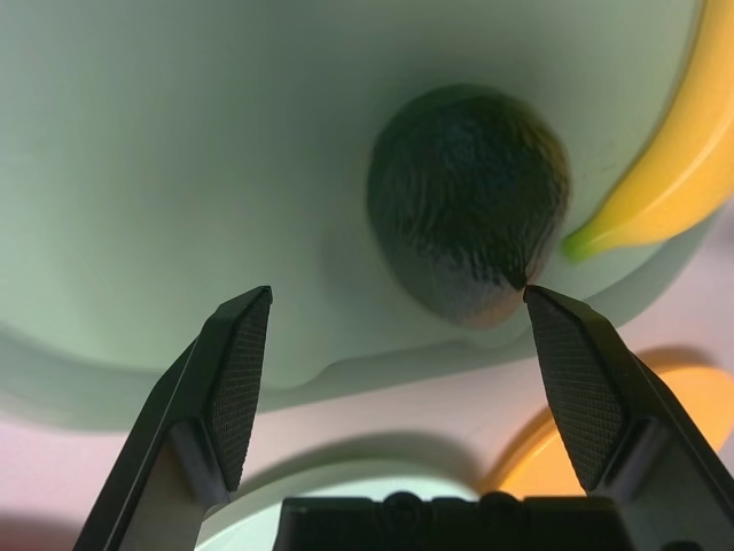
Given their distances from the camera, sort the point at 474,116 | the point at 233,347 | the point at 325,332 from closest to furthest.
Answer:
the point at 233,347 < the point at 474,116 < the point at 325,332

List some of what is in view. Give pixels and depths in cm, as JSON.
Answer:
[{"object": "avocado", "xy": [469, 219], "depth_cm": 13.8}]

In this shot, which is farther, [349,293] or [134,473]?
[349,293]

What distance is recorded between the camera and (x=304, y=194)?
0.505 feet

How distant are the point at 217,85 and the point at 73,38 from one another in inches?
1.43

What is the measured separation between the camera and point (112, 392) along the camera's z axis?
6.62 inches

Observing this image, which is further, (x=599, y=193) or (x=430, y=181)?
(x=599, y=193)

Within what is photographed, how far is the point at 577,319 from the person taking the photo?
0.329ft

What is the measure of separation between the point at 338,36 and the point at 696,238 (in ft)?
0.663

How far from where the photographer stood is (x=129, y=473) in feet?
0.234

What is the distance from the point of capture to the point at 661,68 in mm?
170

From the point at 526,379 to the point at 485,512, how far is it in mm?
186

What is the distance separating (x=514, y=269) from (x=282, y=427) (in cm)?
12.4

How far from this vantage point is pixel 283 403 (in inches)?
7.67

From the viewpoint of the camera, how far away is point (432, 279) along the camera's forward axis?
0.149 metres

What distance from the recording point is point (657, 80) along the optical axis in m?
0.172

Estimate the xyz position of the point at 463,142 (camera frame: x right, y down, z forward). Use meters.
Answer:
(0.031, -0.039, 0.134)

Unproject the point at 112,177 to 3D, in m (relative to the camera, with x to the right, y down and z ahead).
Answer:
(-0.074, -0.029, 0.134)
